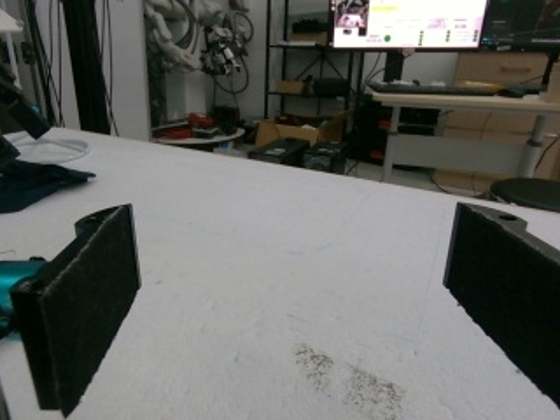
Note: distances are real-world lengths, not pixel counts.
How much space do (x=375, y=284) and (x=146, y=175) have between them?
292 mm

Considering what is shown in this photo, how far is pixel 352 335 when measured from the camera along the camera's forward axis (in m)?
0.201

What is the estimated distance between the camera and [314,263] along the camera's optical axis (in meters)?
0.266

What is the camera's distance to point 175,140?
117.14 inches

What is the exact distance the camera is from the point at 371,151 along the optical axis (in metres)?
2.879

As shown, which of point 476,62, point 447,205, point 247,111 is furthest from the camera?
point 247,111

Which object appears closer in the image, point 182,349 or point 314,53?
point 182,349

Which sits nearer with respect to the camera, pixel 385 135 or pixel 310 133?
pixel 310 133

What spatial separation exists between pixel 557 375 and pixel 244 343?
0.463 ft

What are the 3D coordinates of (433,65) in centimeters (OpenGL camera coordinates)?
(107.3, 101.9, -275.3)

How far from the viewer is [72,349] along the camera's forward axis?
2.65 inches

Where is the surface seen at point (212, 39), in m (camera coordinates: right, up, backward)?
(-0.516, 1.302, -2.860)

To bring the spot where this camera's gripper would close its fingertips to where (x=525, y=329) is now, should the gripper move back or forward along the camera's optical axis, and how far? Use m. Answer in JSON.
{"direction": "back", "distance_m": 0.036}

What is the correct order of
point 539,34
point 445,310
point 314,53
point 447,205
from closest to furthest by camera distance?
point 445,310 → point 447,205 → point 539,34 → point 314,53

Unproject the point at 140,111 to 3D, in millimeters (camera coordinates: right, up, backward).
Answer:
(-925, 658, -2461)

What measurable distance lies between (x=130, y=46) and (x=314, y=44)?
1.380 metres

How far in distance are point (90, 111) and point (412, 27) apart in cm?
131.1

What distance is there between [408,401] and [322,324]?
56 mm

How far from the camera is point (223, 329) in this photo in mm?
197

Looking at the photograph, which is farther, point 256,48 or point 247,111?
point 247,111

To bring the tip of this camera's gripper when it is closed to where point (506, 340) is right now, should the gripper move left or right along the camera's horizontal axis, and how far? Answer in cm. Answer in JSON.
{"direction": "right", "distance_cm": 4.6}

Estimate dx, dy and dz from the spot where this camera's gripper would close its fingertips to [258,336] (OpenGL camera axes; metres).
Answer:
(-0.012, -0.058, -0.081)

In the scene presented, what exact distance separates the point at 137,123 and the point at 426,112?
1879 millimetres

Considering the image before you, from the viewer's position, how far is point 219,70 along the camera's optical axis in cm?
290.3

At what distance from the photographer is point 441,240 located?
1.014 feet

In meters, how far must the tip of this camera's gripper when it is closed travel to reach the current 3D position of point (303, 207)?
0.249

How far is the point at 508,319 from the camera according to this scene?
0.264ft
